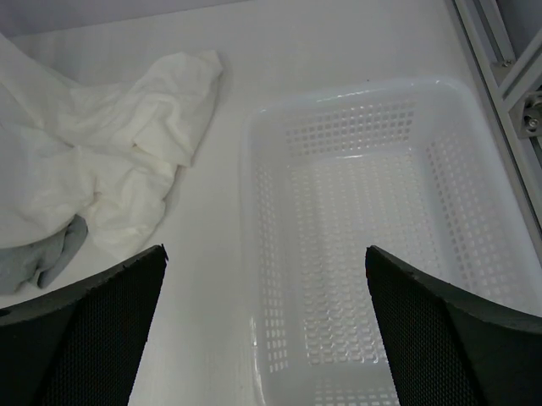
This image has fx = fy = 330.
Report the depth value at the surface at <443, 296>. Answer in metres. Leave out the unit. 0.089
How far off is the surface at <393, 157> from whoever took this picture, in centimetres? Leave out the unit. 46.0
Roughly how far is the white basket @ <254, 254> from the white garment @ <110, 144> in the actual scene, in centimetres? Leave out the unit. 31.2
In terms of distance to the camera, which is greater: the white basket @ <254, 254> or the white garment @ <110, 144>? white garment
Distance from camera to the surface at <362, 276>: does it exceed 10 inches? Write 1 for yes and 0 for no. 1
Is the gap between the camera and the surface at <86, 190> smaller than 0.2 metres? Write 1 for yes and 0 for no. 0
